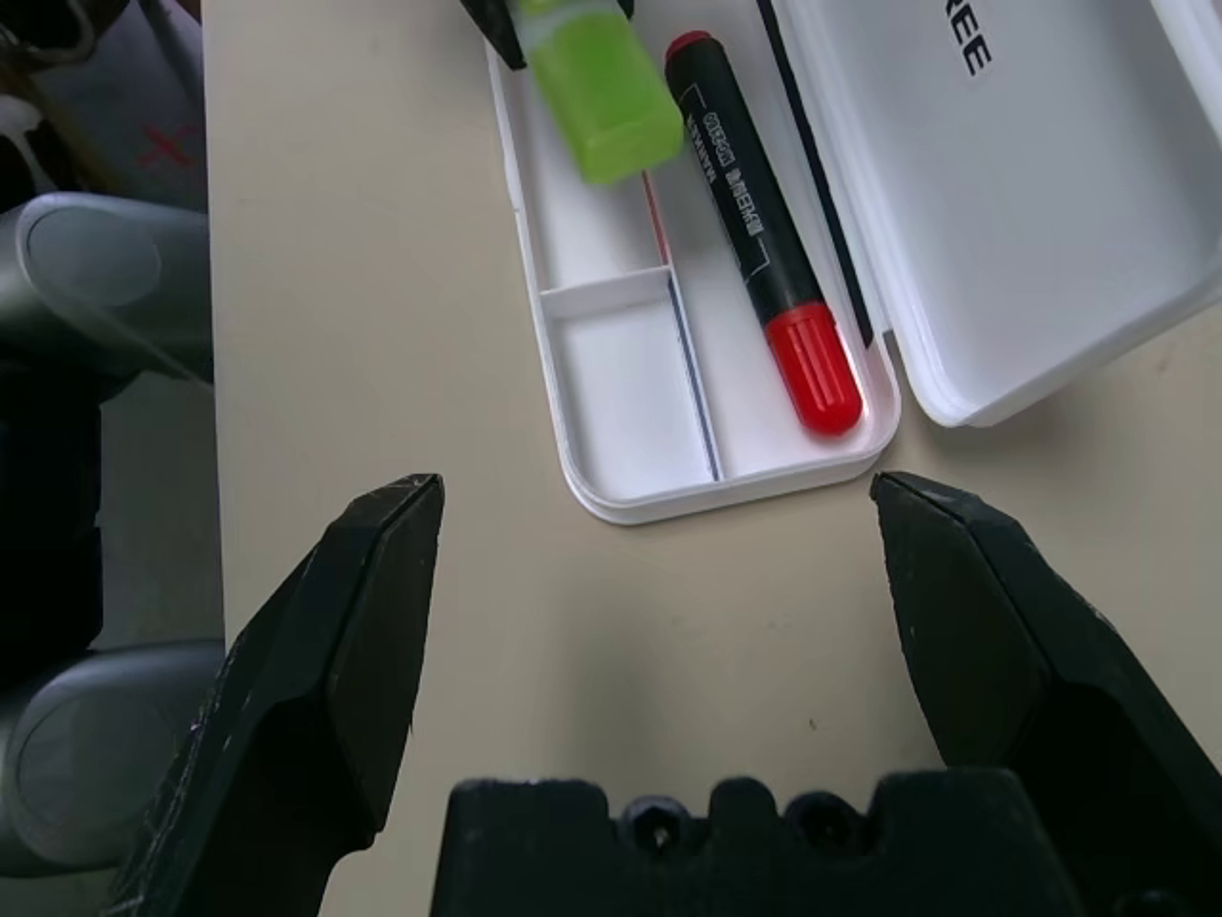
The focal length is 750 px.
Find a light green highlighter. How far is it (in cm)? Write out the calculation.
Location: (617, 115)
Edge pixels: (548, 102), (647, 52)
Size in the image = √((647 − 548)² + (102 − 52)²) = 111 px
Actual size ≈ 2.6 cm
Depth = focal length × actual size / size in the image = 750 × 2.6 / 111 = 17.6 cm
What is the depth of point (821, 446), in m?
0.192
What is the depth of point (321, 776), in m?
0.079
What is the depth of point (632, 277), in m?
0.203
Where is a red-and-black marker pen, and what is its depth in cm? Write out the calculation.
Location: (778, 276)
Edge pixels: (733, 246), (793, 222)
Size in the image = √((793 − 733)² + (246 − 222)²) = 65 px
Actual size ≈ 1.7 cm
Depth = focal length × actual size / size in the image = 750 × 1.7 / 65 = 19.6 cm
